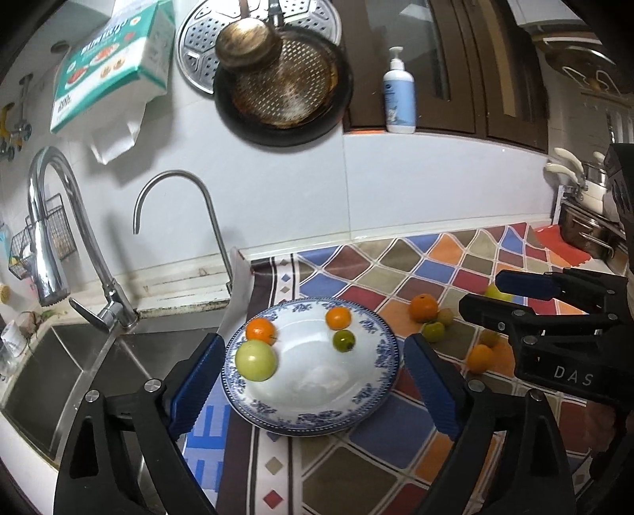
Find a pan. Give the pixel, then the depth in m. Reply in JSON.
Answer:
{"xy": [283, 91], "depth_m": 0.296}

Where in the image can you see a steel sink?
[51,380]

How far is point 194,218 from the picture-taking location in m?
0.42

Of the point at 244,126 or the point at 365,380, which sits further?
the point at 244,126

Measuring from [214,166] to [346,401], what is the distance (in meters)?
0.41

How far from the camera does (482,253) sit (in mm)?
457

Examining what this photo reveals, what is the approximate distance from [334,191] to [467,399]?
0.41 meters

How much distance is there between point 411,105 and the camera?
364 mm

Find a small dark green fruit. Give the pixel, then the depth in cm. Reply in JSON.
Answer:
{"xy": [343, 341], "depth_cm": 28.4}

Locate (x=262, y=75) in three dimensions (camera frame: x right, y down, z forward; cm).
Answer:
(-7.7, -29.3, 27.6)

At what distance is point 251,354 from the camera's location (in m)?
0.25

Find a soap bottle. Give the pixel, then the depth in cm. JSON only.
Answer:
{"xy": [400, 92], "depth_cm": 34.9}

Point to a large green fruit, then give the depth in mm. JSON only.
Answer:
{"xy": [256, 361], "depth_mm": 250}

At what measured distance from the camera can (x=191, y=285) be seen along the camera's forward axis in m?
0.47

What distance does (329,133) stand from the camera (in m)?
0.38

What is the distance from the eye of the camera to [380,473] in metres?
0.16

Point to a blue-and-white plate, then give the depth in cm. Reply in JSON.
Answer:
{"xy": [372, 401], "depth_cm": 21.6}

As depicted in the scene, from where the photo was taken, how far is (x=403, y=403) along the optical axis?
218 mm

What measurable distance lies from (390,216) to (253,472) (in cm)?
47.6

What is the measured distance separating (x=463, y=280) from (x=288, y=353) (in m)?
0.33

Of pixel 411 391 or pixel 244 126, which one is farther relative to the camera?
pixel 244 126

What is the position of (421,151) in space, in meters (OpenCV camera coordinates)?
(0.211, -0.231, 0.405)

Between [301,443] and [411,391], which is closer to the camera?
[301,443]
